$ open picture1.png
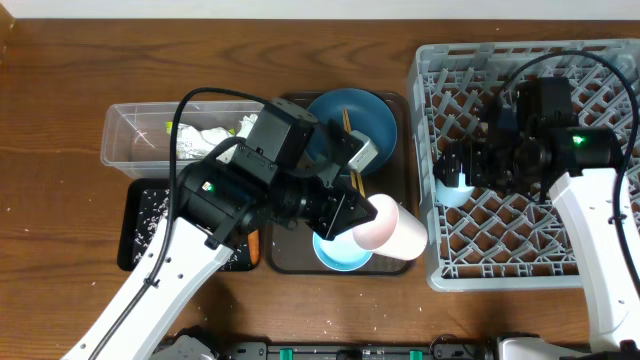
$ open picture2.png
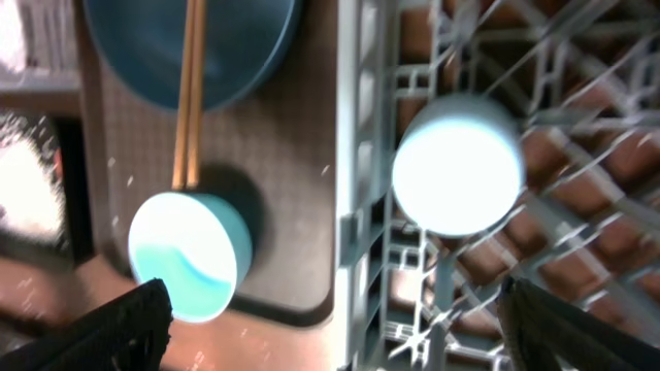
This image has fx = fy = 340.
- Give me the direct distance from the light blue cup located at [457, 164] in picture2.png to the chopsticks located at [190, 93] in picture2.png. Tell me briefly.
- Around 211mm, point to point.
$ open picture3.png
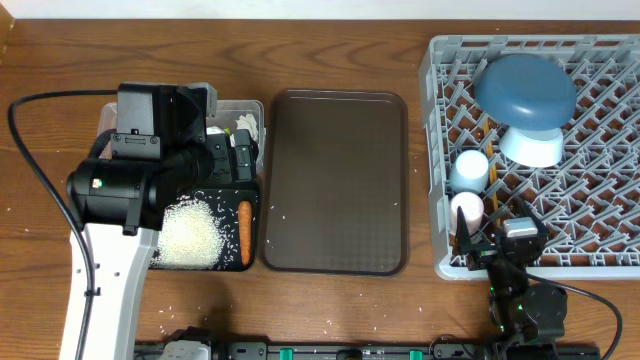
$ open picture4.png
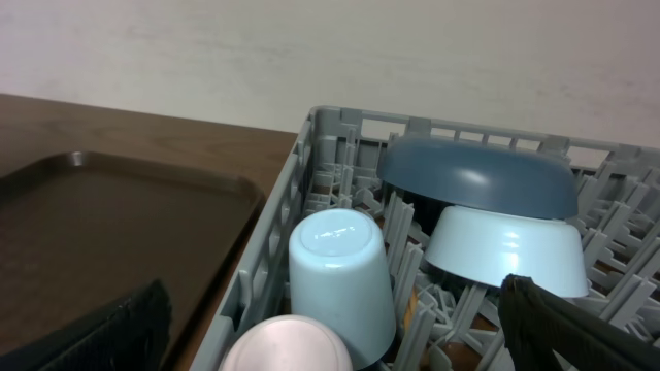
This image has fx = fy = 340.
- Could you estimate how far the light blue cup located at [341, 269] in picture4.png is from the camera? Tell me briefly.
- Looks like 176mm.
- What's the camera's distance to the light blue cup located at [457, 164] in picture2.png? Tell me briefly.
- It's about 145mm away.
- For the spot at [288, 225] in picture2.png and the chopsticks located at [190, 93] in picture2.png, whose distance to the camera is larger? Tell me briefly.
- I think the spot at [288, 225] in picture2.png.
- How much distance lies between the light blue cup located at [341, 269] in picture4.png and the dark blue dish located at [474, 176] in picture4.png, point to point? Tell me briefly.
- It comes to 162mm.
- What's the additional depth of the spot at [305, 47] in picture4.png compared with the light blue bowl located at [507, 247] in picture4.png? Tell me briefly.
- Around 319mm deeper.
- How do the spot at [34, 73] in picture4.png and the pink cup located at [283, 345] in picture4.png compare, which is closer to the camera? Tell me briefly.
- The pink cup located at [283, 345] in picture4.png is closer.
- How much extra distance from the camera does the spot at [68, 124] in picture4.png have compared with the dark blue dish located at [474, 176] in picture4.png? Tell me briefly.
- The spot at [68, 124] in picture4.png is farther by 289mm.
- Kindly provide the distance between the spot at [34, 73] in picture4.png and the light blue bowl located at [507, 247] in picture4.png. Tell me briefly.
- About 839mm, straight-line.
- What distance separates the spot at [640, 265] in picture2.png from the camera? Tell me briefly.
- Approximately 211mm.
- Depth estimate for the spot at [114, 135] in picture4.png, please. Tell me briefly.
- Approximately 543mm.
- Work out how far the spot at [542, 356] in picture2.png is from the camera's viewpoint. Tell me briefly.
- Depth: 73mm.
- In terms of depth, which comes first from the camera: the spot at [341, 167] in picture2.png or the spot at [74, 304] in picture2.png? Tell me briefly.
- Closer: the spot at [341, 167] in picture2.png
